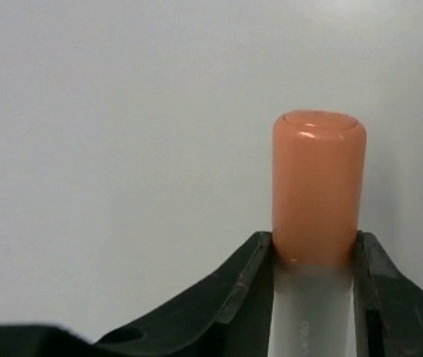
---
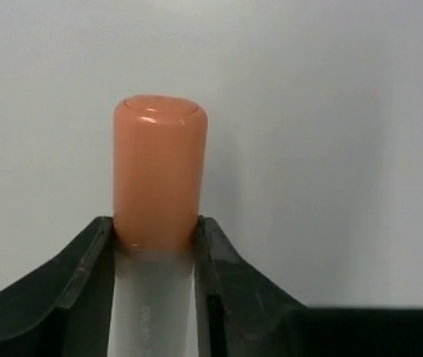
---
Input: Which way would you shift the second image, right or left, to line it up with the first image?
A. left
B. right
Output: B. right
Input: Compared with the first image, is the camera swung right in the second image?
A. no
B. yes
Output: B. yes
